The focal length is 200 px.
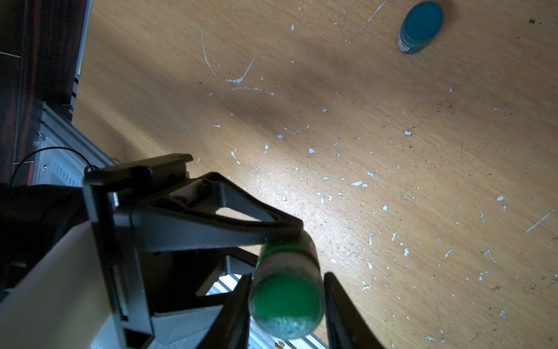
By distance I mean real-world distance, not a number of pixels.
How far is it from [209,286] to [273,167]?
0.184m

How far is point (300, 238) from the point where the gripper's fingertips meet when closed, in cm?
2.2

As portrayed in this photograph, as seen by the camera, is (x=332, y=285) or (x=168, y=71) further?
(x=168, y=71)

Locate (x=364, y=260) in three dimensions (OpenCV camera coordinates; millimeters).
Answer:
(114, 114, 273)

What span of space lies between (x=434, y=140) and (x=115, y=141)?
1.735 ft

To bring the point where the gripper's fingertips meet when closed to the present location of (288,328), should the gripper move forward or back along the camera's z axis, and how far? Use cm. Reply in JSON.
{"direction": "back", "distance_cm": 1.8}

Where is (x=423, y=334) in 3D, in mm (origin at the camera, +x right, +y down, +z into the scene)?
(192, 206, 265)

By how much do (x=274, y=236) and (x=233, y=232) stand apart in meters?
0.021

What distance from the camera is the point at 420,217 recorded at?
24.3 centimetres

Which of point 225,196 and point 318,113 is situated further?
point 318,113

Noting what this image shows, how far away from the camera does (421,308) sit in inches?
10.27

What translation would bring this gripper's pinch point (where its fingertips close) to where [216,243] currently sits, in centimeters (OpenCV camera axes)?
(-3.4, -1.8, 0.2)

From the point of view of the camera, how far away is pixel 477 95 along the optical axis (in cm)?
20.7

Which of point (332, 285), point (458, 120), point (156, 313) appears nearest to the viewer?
point (332, 285)

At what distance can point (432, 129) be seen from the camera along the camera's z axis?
0.737 feet

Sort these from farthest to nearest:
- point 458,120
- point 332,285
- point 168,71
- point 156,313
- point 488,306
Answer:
1. point 168,71
2. point 488,306
3. point 458,120
4. point 156,313
5. point 332,285

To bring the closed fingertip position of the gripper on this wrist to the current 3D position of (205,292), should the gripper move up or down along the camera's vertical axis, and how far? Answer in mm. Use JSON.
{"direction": "down", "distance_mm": 20}

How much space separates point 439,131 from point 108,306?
1.041 ft

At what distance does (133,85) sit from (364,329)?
0.451 m

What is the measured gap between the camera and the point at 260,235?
3.87 inches

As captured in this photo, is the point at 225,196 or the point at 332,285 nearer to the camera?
the point at 332,285

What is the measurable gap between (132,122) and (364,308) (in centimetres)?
48.8

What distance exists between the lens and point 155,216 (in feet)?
0.301

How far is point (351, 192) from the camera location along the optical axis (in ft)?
0.865

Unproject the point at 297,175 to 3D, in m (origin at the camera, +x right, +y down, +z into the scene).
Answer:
(0.022, 0.004, 0.282)

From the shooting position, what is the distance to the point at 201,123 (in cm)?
31.7

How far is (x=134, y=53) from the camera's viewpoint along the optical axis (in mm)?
336
